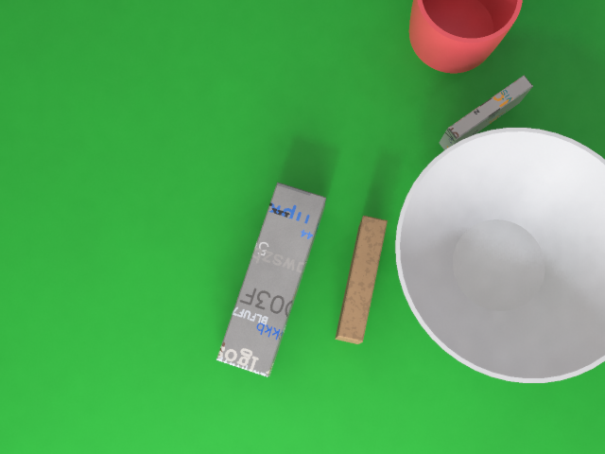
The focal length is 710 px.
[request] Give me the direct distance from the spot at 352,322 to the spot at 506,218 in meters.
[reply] 0.134 meters
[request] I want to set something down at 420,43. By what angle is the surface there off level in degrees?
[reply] 86°
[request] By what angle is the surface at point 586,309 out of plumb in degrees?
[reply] 38°
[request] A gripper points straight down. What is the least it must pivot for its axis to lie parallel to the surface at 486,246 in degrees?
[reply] 90°
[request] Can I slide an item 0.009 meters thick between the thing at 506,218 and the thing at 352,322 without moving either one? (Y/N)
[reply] Y
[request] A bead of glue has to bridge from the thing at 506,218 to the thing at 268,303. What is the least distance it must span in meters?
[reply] 0.058 meters
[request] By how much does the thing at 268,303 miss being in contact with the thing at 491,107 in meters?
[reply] 0.094 meters
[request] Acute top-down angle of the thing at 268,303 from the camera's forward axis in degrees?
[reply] 18°
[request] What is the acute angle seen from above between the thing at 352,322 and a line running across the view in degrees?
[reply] 77°
